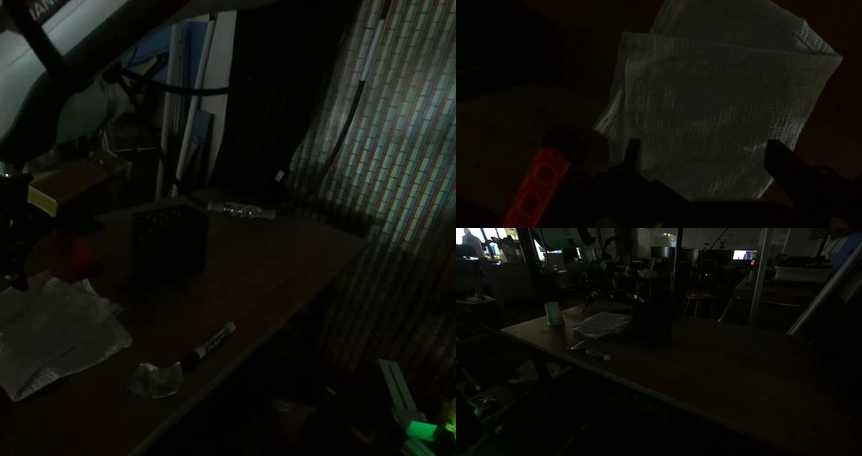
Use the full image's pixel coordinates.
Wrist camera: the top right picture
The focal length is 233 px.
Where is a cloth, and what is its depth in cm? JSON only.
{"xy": [719, 95], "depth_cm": 23.7}
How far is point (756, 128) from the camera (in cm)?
23.8
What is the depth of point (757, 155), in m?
0.242
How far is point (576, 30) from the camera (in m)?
0.243
